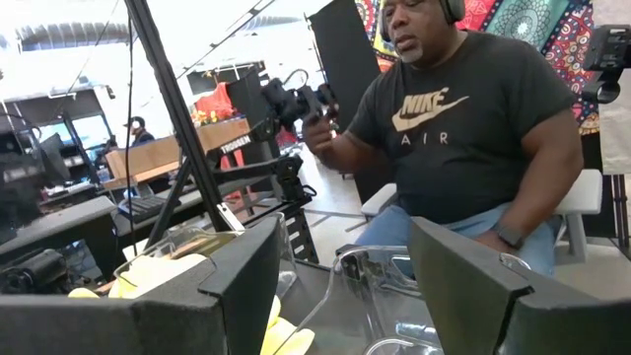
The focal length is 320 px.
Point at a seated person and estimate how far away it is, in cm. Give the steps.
Pixel: (462, 128)
Endpoints: (356, 113), (580, 149)
Span in pixels = √((580 − 356)² + (149 − 113)²) = 227 px
True span ≈ 48.4 cm
Depth = focal length × true span / span in pixels = 320 × 48.4 / 227 = 68.2 cm
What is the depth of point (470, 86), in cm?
64.9
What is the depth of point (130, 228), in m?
1.022
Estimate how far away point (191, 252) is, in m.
0.506
